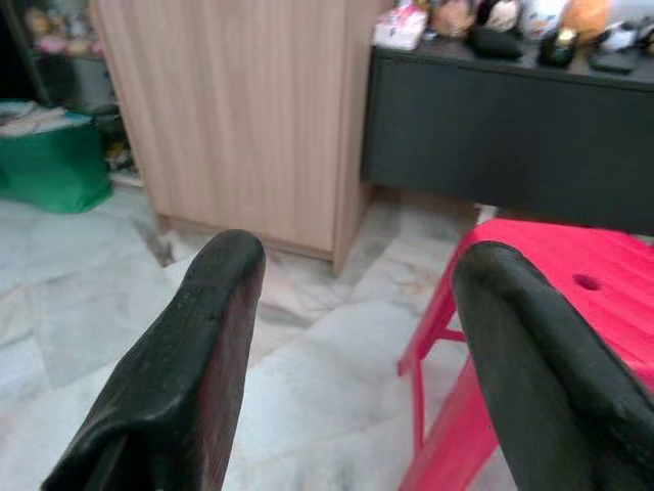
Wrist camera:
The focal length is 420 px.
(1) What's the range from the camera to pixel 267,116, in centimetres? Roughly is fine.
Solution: 88cm
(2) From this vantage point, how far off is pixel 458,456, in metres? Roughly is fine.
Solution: 0.53m
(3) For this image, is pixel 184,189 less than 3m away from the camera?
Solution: Yes
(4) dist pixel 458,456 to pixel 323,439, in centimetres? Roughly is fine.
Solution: 32cm
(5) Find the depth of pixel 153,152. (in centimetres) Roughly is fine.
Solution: 104cm
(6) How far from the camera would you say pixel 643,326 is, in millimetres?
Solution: 450mm
